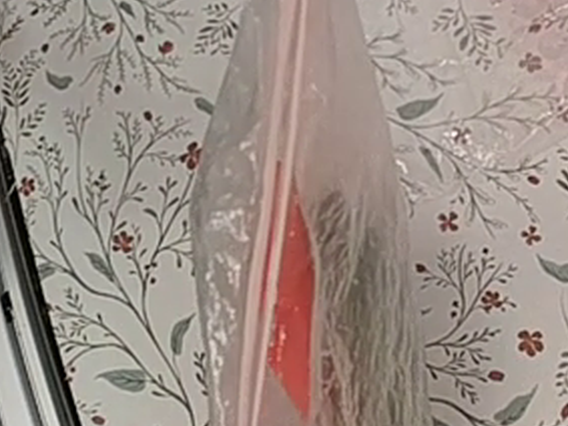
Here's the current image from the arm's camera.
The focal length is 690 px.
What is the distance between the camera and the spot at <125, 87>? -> Roughly 0.500 metres from the viewpoint.
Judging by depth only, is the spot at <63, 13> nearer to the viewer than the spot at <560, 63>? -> no
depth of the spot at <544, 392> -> The depth is 0.384 metres.
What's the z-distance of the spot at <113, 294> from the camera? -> Looks like 0.443 metres.
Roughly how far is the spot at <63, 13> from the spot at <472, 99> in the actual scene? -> I get 0.339 metres.
